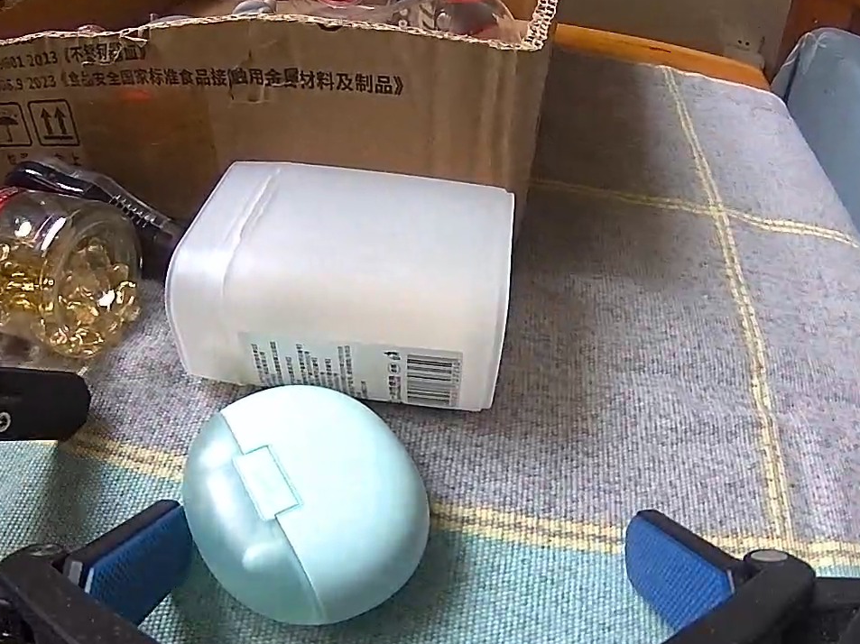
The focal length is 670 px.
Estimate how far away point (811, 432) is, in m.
0.175
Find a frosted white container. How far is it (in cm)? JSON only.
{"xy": [343, 280], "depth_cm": 15.8}
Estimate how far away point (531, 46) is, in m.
0.166
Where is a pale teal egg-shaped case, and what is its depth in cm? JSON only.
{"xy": [306, 507], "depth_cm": 12.0}
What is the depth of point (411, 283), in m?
0.157
